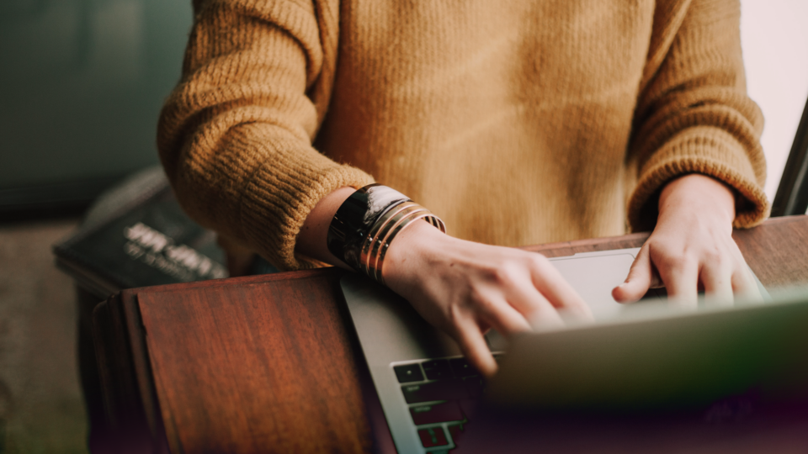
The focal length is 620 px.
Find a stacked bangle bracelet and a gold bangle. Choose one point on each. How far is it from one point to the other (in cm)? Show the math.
Stacked bangle bracelet: pixel (373, 227), depth ≈ 41.6 cm
Gold bangle: pixel (389, 234), depth ≈ 41.4 cm
Offset across the image ≈ 1.2 cm
Depth offset = 41.6 - 41.4 = 0.2 cm
Straight-line distance = sqrt(offset across the image^2 + depth offset^2) = sqrt(1.2^2 + 0.2^2) = 1.2 cm
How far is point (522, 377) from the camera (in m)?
0.275
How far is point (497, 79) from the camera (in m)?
0.633
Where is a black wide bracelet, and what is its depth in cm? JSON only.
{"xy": [359, 220], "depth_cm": 42.1}
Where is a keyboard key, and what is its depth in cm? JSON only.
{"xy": [436, 391], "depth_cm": 35.4}
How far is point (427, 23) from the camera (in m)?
0.555
